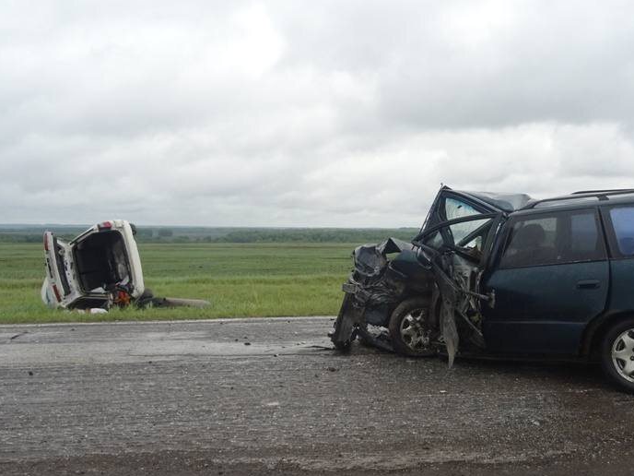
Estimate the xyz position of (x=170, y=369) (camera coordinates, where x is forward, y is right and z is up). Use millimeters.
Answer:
(7045, -1445, -1300)

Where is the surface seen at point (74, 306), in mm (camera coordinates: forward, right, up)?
(13750, -4601, -1317)

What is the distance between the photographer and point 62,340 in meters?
9.26

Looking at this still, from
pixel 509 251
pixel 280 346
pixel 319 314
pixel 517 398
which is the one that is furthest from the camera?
pixel 319 314

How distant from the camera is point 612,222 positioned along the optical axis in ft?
19.7

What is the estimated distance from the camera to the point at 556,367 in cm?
664

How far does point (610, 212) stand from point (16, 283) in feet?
72.5

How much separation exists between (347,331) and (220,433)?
2.95 metres

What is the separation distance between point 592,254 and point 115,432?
4113mm

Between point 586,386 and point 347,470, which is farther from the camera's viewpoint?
point 586,386

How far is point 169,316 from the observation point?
11.7 m

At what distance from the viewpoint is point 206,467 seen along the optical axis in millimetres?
4221

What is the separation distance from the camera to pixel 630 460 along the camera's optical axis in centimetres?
407

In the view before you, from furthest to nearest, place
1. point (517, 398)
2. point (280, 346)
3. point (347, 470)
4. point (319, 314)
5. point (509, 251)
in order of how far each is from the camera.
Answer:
point (319, 314) > point (280, 346) > point (509, 251) > point (517, 398) > point (347, 470)

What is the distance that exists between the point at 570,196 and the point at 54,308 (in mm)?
10363

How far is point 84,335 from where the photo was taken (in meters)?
9.78

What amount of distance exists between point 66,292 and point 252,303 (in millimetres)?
3548

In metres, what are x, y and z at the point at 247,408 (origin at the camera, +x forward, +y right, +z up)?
(5.48, -0.54, -1.32)

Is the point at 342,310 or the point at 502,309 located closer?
the point at 502,309

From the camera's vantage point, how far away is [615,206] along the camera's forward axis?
602cm

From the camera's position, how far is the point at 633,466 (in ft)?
13.0

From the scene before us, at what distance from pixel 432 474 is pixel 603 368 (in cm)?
257

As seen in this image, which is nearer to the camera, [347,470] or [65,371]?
[347,470]
